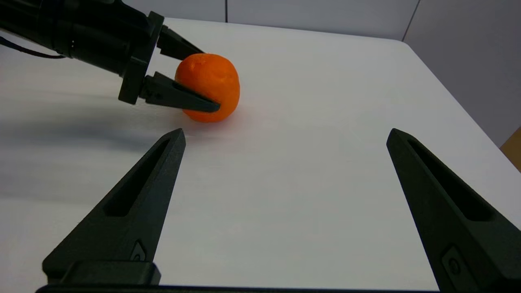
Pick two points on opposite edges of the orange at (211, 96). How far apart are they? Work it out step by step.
Physical span ≈ 8.4 cm
Opposite edges: (199, 53), (218, 121)
Span in pixels = √((218 - 199)² + (121 - 53)²) = 71 px
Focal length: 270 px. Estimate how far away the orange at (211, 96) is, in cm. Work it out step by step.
Depth = focal length · physical span / span in pixels = 270 · 8.4 / 71 = 31.9 cm
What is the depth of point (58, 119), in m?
0.350
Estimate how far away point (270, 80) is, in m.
0.441
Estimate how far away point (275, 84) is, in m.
0.433
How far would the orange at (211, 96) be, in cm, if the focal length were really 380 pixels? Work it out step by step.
Depth = focal length · physical span / span in pixels = 380 · 8.4 / 71 = 45.0 cm
